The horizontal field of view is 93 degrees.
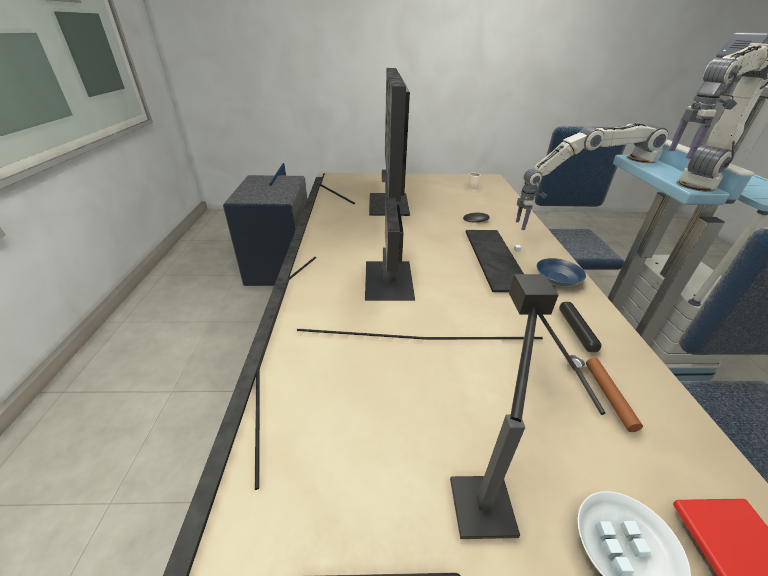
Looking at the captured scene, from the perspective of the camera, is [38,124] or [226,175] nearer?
[38,124]

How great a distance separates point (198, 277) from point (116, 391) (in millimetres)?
1157

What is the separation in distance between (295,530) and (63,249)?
241.0 centimetres

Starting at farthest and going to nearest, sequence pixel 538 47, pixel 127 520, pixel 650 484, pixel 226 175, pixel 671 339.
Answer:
1. pixel 226 175
2. pixel 538 47
3. pixel 671 339
4. pixel 127 520
5. pixel 650 484

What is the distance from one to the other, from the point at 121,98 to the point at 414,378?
3054 mm

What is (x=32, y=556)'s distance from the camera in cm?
142.1

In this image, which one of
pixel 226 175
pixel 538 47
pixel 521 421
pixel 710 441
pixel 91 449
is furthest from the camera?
pixel 226 175

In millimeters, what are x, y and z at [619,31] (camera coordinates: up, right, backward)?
(2287, 2100, -3234)

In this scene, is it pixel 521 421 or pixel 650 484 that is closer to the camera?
pixel 521 421

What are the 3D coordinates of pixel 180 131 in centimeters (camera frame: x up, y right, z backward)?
(156.3, -203.3, -362.3)

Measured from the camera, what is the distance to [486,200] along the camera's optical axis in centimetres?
253.4

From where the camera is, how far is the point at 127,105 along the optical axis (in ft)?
9.073

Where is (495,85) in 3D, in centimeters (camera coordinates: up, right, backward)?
(193.1, 106.3, -346.0)

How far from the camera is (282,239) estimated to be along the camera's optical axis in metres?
2.667

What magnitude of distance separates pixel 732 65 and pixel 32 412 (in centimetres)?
333.4

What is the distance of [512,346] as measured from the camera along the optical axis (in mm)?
1368

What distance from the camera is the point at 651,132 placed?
5.503 ft

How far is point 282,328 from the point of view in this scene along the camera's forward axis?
1.426m

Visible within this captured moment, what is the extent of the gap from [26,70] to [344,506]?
2.713 metres

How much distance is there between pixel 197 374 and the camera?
7.129 feet

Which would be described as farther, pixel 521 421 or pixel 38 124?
pixel 38 124

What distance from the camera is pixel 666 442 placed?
105.9 cm

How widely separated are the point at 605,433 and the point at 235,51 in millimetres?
3902
